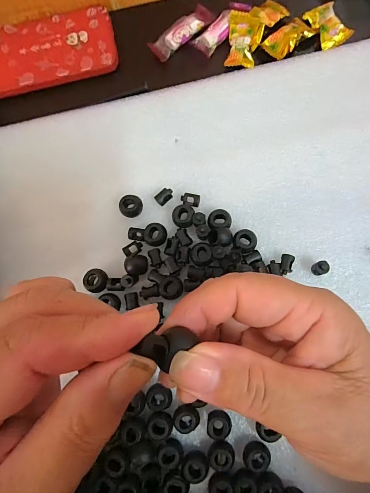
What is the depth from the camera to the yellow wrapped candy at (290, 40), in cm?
26.1
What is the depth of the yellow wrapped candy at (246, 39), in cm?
25.7
